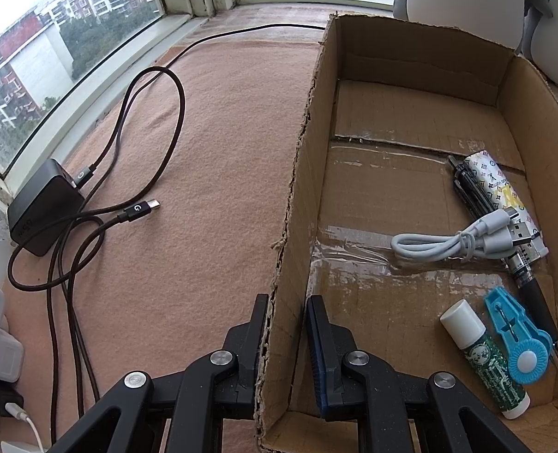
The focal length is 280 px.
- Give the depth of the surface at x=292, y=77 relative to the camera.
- 0.239 m
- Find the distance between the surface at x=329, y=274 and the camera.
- 0.141 m
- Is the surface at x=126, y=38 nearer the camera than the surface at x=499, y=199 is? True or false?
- false
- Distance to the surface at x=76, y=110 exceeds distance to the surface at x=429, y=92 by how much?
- 0.043 m
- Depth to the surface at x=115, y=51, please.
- 0.299 m
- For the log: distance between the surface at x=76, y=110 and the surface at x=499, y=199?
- 0.402 m
